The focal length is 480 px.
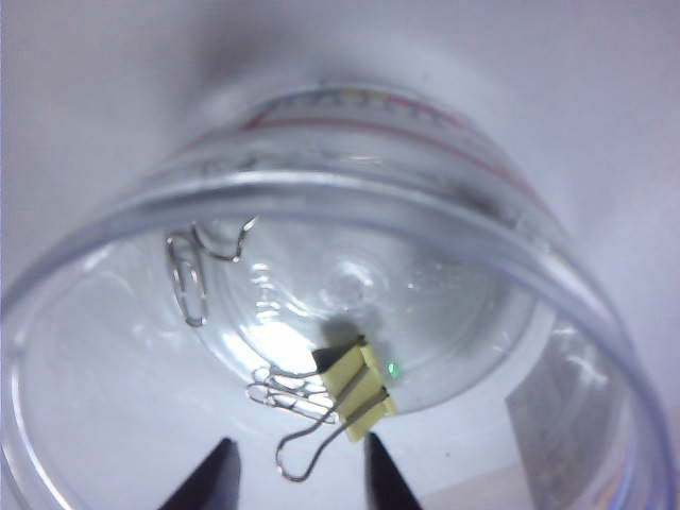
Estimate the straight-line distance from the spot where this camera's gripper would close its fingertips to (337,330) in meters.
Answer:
0.047

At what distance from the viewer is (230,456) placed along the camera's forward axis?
0.089 metres

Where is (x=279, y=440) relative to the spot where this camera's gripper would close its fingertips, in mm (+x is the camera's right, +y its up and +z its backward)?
(-13, -23, -64)

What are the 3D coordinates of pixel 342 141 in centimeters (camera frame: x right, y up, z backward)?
(-0.1, 2.7, -11.3)

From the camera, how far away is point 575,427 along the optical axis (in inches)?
5.94

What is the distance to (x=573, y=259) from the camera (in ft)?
0.400

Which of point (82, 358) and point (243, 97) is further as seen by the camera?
point (82, 358)

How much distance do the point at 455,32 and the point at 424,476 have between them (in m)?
0.133

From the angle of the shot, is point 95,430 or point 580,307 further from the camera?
point 95,430

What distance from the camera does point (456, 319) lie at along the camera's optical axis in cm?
13.5

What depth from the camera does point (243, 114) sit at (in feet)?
0.358

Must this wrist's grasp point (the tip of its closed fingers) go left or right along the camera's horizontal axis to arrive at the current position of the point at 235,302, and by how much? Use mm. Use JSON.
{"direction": "left", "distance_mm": 24}

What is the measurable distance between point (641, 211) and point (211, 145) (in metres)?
0.100

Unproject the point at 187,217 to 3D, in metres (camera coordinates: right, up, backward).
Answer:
(-0.042, 0.010, -0.125)

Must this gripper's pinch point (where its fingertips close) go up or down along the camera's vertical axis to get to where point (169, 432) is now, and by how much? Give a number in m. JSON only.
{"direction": "down", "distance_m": 0.024}

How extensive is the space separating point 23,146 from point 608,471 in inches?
7.55

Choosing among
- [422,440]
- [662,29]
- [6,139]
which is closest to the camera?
[662,29]

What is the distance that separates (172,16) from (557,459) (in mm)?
165

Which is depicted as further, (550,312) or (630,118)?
(550,312)

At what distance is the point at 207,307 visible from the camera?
0.467 ft

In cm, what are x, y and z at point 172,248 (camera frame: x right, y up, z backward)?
(-4.9, 0.2, -13.3)

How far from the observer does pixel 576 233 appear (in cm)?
11.3

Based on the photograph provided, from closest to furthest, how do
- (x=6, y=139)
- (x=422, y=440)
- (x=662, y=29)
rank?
(x=662, y=29)
(x=6, y=139)
(x=422, y=440)

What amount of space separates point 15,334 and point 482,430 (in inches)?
5.82

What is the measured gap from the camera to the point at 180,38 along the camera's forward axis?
0.101 metres

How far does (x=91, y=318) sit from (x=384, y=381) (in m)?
0.091

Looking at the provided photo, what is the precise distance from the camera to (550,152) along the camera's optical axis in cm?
10.5
